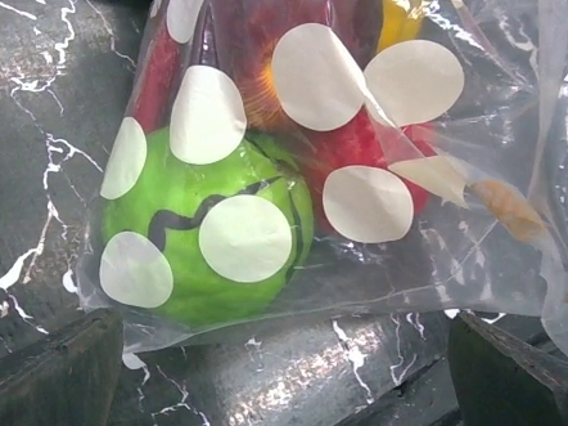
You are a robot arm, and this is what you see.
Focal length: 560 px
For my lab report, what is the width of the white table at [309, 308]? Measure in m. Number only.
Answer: White table not visible.
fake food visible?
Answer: Yes.
